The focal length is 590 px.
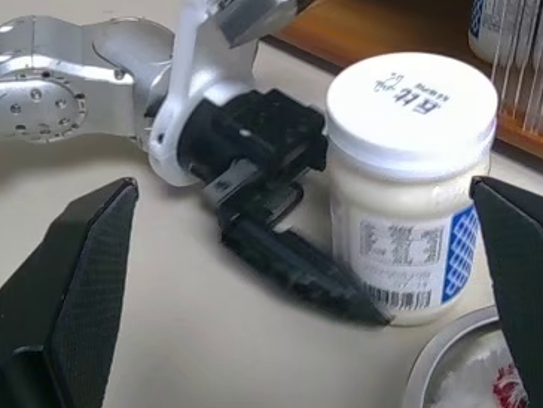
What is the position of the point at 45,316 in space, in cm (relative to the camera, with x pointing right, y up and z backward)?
(-2.8, -1.4, -7.2)

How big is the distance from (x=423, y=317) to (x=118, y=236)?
0.515ft

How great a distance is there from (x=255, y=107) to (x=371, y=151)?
0.07m

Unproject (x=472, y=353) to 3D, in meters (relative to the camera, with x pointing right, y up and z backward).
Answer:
(0.054, -0.040, -0.160)

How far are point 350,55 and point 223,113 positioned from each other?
134 millimetres

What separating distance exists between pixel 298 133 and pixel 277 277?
5.8 centimetres

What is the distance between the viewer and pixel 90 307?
83mm

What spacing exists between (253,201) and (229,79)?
0.183 ft

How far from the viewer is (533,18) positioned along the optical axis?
0.819 ft

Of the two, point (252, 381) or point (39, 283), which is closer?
point (39, 283)

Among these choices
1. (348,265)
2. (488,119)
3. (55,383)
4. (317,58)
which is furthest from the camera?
(317,58)

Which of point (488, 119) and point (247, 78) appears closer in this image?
point (488, 119)

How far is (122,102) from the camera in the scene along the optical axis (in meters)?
0.27

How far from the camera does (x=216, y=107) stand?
0.24 metres

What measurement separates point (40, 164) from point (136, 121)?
0.284ft

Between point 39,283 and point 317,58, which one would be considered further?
point 317,58

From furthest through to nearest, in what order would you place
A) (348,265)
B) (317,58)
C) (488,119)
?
(317,58) → (348,265) → (488,119)

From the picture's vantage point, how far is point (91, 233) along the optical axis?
0.09 m

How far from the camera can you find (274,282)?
0.23 metres

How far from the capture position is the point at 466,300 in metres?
0.23

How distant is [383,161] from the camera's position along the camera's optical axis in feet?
0.62

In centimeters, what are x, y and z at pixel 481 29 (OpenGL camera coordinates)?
(11.6, 9.7, -32.0)

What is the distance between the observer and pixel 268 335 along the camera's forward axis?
226 millimetres
